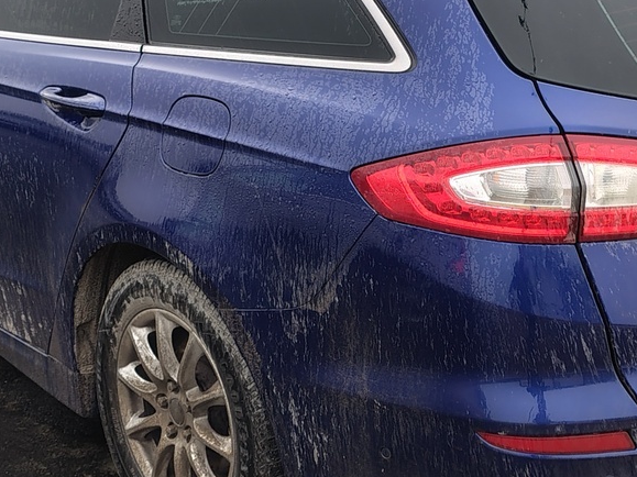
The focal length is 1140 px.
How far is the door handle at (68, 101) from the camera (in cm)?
239.0
